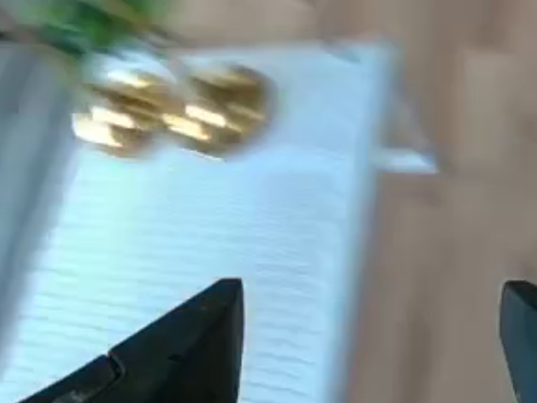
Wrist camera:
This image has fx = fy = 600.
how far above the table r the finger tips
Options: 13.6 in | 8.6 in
13.6 in

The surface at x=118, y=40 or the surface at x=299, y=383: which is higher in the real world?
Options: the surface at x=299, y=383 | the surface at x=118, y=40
the surface at x=299, y=383

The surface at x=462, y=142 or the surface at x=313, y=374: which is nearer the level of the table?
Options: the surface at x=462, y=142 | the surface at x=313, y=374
the surface at x=462, y=142

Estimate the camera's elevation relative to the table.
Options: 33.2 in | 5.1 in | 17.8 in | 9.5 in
17.8 in

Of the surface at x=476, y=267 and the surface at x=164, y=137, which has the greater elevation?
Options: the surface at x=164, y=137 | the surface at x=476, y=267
the surface at x=164, y=137

